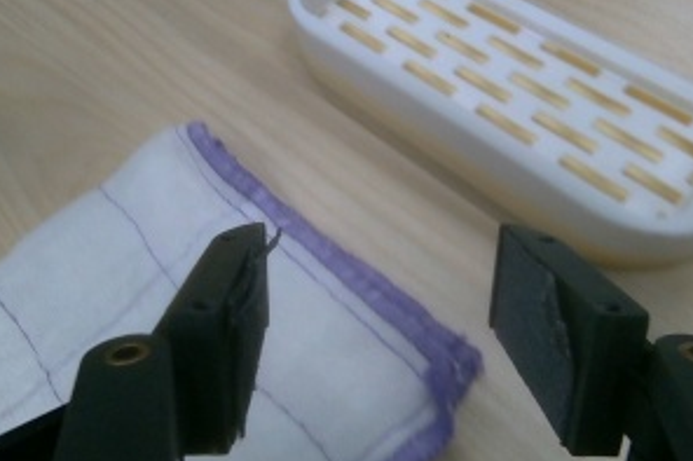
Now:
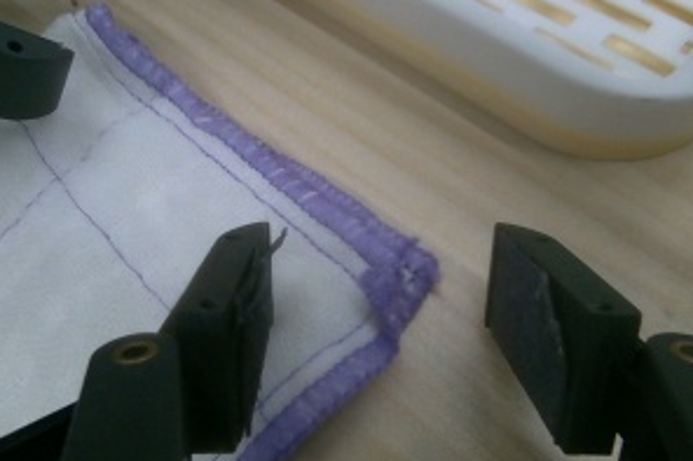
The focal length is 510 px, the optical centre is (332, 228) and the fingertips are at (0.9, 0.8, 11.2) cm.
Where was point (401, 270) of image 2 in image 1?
[453, 363]
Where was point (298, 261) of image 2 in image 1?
[368, 354]
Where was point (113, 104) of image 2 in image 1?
[208, 206]
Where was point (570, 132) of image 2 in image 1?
[593, 249]
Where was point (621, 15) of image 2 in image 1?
[637, 145]
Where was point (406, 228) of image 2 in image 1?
[454, 325]
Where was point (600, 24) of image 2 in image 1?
[619, 154]
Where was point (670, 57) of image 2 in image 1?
[678, 186]
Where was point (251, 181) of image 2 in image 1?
[328, 281]
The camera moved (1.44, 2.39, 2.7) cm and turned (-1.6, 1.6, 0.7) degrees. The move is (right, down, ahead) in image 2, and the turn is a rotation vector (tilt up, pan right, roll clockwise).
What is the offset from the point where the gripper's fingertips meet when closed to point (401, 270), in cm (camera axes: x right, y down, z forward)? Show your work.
In image 1: (453, 363)
Lens distortion: small
With the camera's turn undone = (453, 363) rotated by (1.6, -1.6, -0.7) degrees = (439, 346)
Shift in y = 346 - 270 = 76 px
Pixels from centre = 346 - 228 = 118 px
Depth = (focal length · move down - pixels from centre · move ahead) / shift = (510 · 2.39 - 118 · 2.7) / 76 = (1218.9 - 318.6) / 76 = 900.3 / 76 = 11.8 cm
Right of the camera = (x - centre x) · depth / focal length = (401 - 332) · 11.8 / 510 = 1.6 cm
Down from the camera = (y - centre y) · depth / focal length = (270 - 228) · 11.8 / 510 = 1.0 cm
Offset = (right, down, depth) - fingertips = (1.6, 1.0, 11.8) - (0.9, 0.8, 11.2) = (0.7, 0.2, 0.6) cm
Between the fingers? maybe
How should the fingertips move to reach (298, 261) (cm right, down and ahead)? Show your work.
In image 1: (368, 354)
Lens distortion: small
With the camera's turn undone = (368, 354) rotated by (1.6, -1.6, -0.7) degrees = (355, 338)
Shift in y = 338 - 261 = 77 px
Pixels from centre = 338 - 228 = 110 px
Depth = (focal length · move down - pixels from centre · move ahead) / shift = (510 · 2.39 - 110 · 2.7) / 77 = (1218.9 - 297) / 77 = 921.9 / 77 = 12.0 cm
Right of the camera = (x - centre x) · depth / focal length = (298 - 332) · 12.0 / 510 = -0.8 cm
Down from the camera = (y - centre y) · depth / focal length = (261 - 228) · 12.0 / 510 = 0.8 cm
Offset = (right, down, depth) - fingertips = (-0.8, 0.8, 12.0) - (0.9, 0.8, 11.2) = (-1.7, 0.0, 0.8) cm
Between the fingers? maybe
